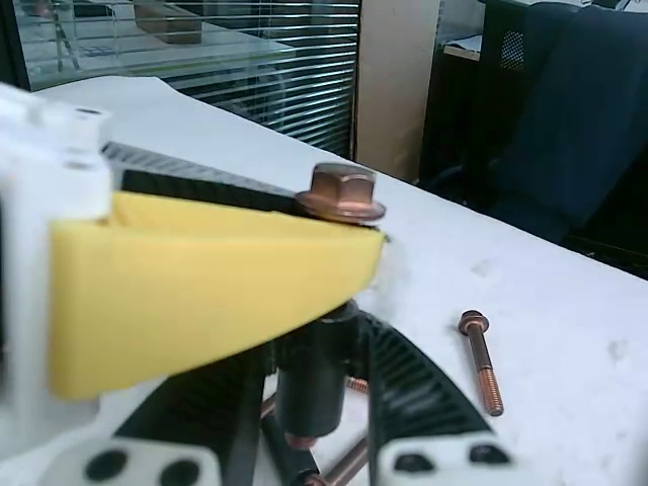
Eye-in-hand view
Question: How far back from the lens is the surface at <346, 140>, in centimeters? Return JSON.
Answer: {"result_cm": 130.7}

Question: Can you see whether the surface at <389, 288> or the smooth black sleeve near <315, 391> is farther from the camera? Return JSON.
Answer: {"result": "surface at <389, 288>"}

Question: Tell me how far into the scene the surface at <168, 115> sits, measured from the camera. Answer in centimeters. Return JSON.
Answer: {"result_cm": 59.0}

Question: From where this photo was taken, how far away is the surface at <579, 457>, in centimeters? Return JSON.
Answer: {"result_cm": 24.5}

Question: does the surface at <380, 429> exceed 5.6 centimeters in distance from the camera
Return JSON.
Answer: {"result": true}

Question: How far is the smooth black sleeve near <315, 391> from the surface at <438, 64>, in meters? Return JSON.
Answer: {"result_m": 1.455}

